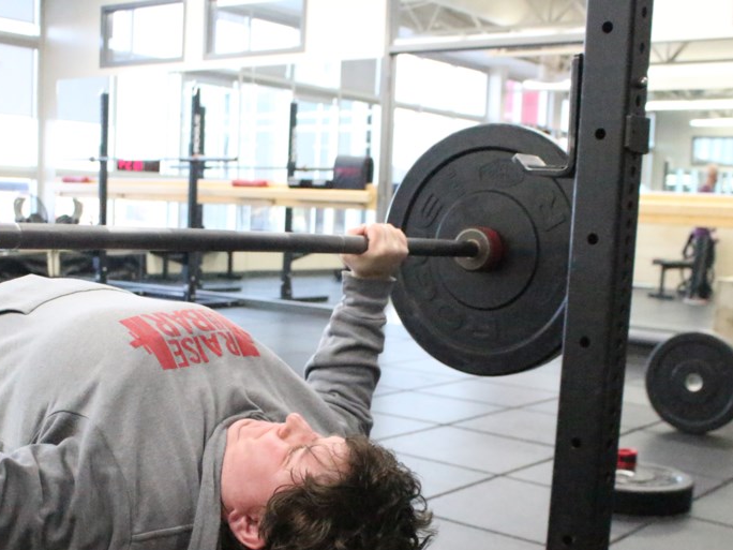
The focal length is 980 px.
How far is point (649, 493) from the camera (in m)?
2.791
